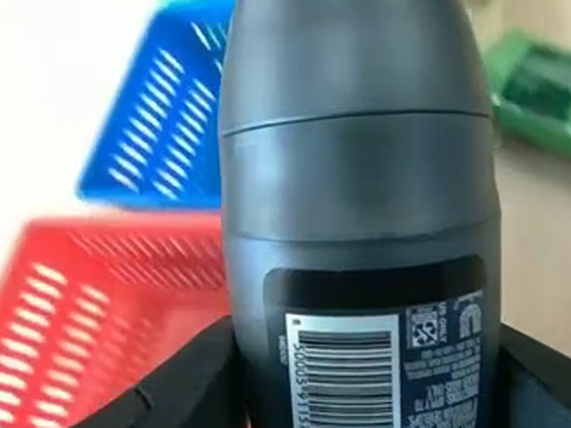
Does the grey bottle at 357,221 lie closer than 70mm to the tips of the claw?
Yep

